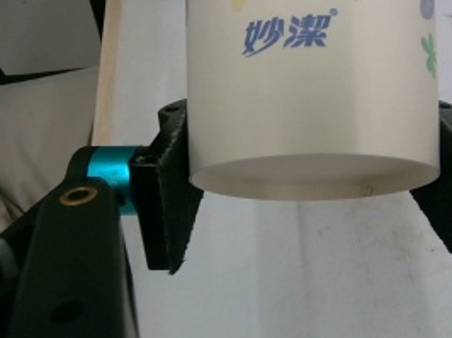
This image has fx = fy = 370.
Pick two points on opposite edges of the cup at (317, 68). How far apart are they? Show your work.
Actual span: about 5.5 cm
Endpoints: (187, 71), (435, 67)
Apparent span = sqrt((435 - 187)^2 + (71 - 67)^2) = 248 px
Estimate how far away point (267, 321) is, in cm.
18.9
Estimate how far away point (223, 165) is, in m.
0.077
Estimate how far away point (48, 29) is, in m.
1.068
